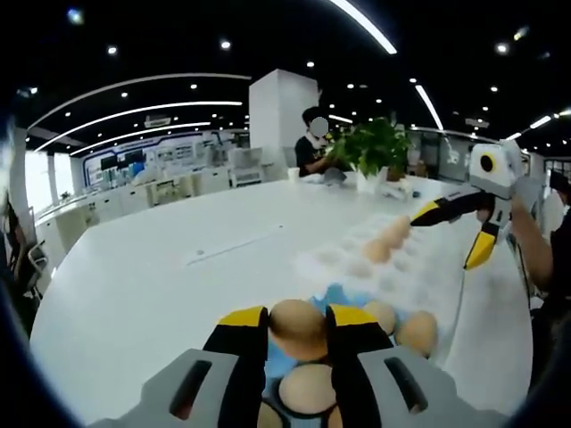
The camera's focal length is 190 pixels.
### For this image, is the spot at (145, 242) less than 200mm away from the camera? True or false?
False

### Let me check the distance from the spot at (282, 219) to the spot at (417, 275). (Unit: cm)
~37.3cm

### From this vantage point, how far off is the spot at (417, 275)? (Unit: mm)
~212mm

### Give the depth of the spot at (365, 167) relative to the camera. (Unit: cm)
~69.3cm

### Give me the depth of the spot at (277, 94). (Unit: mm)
~2843mm

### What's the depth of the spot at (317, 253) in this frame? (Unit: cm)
~28.5cm

